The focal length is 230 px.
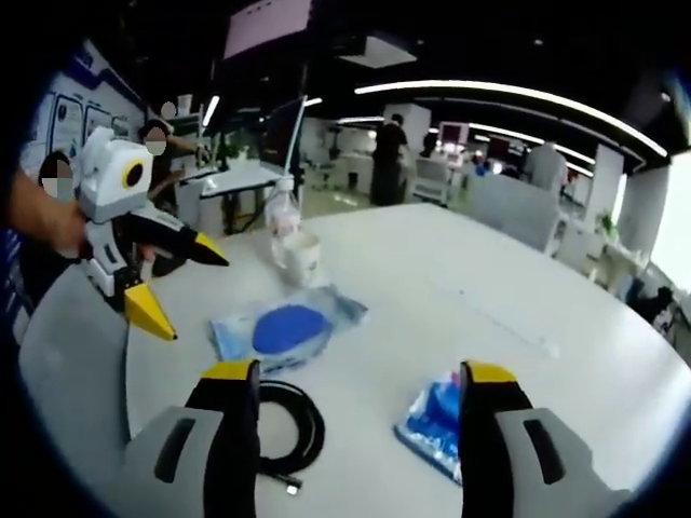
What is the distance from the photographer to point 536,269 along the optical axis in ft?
1.816

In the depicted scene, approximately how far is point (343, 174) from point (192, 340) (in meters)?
4.732

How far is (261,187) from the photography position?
22.12 inches

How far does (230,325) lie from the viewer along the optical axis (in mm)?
289

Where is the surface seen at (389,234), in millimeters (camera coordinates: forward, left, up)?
(663, -97, 83)

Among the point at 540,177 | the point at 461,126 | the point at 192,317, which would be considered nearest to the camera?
the point at 192,317

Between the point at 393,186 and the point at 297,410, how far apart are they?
3.709m

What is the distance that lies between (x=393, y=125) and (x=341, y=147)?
1883 mm

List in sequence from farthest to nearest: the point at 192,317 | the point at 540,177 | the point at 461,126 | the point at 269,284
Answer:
the point at 461,126 > the point at 540,177 > the point at 269,284 > the point at 192,317

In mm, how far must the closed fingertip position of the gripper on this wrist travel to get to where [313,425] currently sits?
132

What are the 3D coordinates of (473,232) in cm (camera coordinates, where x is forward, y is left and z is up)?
(77.0, -43.6, 11.3)

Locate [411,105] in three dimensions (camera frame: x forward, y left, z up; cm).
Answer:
(412.7, -124.3, 352.8)

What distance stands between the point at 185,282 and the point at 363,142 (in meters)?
5.104

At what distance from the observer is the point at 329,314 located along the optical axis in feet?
1.105

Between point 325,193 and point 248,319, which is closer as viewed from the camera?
point 248,319

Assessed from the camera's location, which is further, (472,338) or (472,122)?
(472,122)

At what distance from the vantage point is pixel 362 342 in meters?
0.305

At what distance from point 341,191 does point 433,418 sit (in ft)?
15.213

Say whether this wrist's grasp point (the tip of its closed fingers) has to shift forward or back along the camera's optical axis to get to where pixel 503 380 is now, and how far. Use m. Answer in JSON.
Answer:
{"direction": "back", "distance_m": 0.057}

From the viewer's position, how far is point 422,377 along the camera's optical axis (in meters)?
0.258

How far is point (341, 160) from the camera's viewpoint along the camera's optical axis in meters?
4.525

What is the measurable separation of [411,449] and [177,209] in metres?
1.998

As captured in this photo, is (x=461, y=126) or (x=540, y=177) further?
(x=461, y=126)

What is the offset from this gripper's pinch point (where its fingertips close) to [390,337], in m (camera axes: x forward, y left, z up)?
(0.191, -0.038, -0.052)

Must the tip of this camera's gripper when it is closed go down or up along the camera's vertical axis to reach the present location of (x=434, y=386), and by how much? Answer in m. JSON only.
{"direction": "down", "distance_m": 0.074}

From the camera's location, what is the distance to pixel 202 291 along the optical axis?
0.357m

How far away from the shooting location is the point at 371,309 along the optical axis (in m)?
0.370
